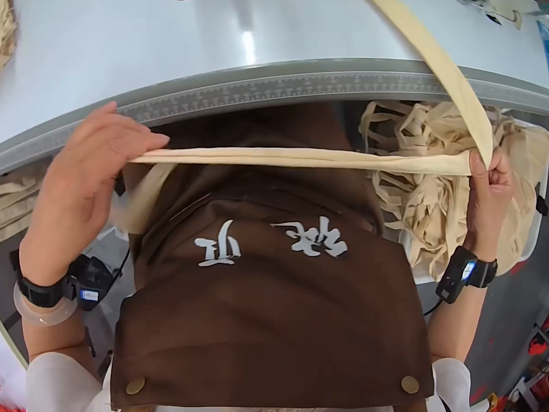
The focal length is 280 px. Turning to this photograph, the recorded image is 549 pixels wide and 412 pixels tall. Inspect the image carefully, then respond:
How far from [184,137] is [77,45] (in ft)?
0.657

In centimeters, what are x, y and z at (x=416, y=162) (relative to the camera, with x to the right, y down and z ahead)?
(13.2, -3.9, 22.7)

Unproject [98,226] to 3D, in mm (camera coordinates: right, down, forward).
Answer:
(-125, 14, 169)

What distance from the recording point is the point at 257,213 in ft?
0.974

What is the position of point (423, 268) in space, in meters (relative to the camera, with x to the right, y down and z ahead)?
(0.466, 0.186, 0.745)

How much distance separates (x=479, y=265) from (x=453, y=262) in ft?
0.143

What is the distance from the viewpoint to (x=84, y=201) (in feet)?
0.474

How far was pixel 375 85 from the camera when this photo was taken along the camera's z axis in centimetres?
24.8

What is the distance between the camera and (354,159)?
212 mm

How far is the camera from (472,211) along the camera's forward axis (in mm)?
279

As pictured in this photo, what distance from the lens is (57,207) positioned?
13.4cm

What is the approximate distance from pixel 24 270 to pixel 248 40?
281 mm

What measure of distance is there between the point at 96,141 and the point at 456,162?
1.053 feet

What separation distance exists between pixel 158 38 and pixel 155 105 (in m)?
0.068

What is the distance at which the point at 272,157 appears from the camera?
19.4cm

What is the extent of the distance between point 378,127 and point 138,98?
3.029 ft

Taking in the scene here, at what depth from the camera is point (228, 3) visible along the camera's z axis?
203 mm

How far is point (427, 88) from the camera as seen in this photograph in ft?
0.822
